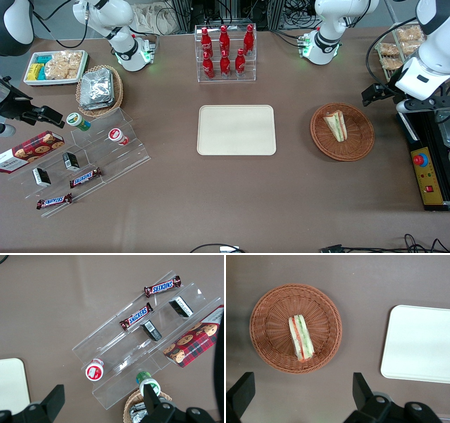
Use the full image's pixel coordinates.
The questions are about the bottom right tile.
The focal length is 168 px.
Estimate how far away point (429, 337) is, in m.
0.576
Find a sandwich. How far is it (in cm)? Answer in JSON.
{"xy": [300, 337], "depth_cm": 50.0}
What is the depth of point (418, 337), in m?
0.576
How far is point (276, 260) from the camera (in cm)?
54.0
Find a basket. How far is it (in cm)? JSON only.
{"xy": [269, 328], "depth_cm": 57.2}
